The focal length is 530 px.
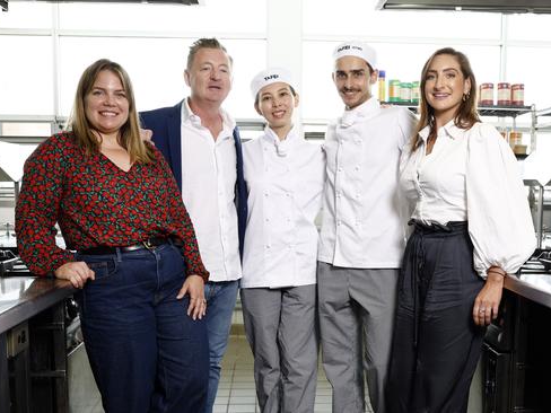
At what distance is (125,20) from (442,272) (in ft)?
13.8

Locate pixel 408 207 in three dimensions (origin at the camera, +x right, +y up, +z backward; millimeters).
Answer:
(430, -2, -1703)

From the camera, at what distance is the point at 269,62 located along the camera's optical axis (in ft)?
15.1

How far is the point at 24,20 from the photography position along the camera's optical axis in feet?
15.5

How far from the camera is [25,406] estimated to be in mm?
1334

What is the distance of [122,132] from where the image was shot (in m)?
1.43

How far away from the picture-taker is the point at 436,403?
1430 mm

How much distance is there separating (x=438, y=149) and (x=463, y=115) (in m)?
0.12

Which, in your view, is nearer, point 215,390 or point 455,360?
point 455,360

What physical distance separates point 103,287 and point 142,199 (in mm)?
234

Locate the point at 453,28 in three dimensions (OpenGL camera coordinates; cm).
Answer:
(163, 163, -482)

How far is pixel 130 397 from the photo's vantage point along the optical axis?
1.35 m

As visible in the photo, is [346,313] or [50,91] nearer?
[346,313]

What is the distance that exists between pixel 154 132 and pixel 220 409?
4.79 feet

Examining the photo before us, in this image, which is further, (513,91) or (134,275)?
(513,91)

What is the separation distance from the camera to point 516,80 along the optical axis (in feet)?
15.7

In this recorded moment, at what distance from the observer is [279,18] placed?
14.9 feet

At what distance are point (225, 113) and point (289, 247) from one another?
1.68 feet

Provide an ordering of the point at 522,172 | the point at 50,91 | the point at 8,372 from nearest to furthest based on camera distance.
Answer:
1. the point at 8,372
2. the point at 522,172
3. the point at 50,91

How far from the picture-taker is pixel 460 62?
145 centimetres

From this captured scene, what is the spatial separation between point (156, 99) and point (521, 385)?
13.0 feet

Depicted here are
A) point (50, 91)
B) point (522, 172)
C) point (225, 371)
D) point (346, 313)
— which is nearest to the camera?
point (346, 313)

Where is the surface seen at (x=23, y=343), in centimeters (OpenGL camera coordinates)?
(-59, -32, -128)
